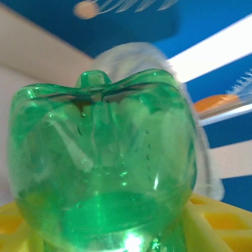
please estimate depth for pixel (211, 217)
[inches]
2.8 in.
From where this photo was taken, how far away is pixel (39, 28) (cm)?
36.5 cm.
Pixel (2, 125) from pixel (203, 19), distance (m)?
0.434 m.
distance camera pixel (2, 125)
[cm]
38.6 cm.
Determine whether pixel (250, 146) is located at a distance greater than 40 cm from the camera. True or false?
True.
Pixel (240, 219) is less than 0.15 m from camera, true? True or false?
True.
